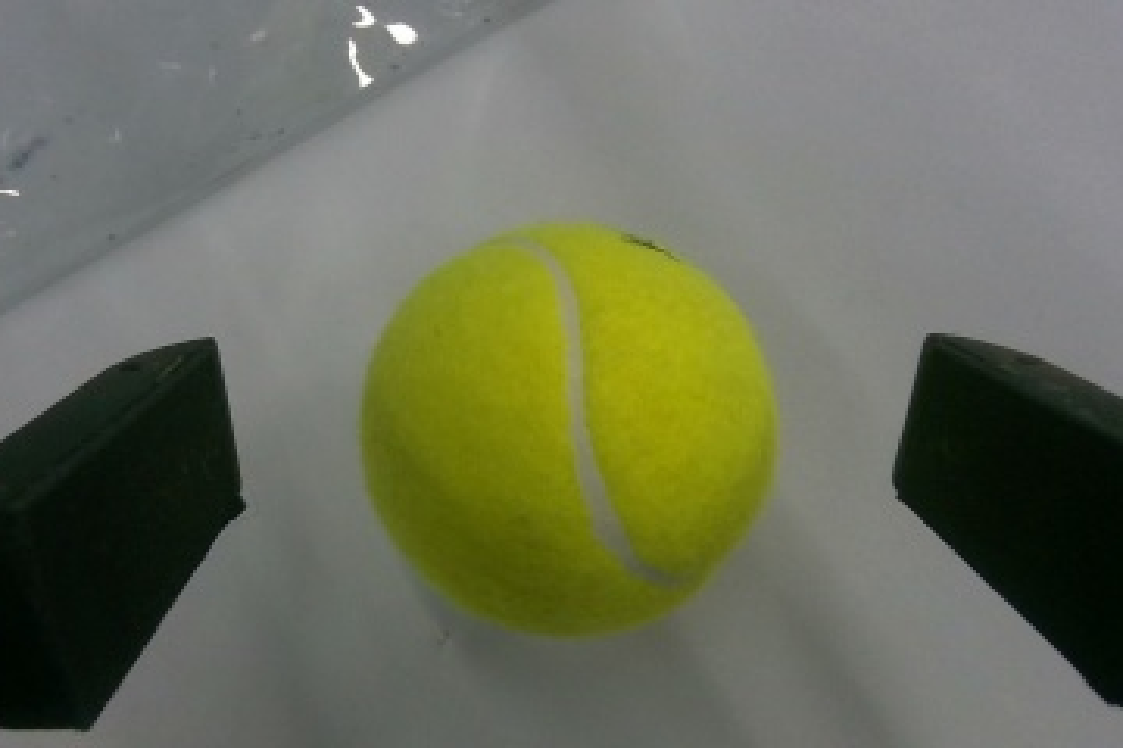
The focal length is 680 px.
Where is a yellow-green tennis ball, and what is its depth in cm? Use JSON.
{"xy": [569, 403], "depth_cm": 8.6}
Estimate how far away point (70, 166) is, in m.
0.168
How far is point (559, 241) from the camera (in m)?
0.099
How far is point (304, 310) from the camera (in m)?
0.158
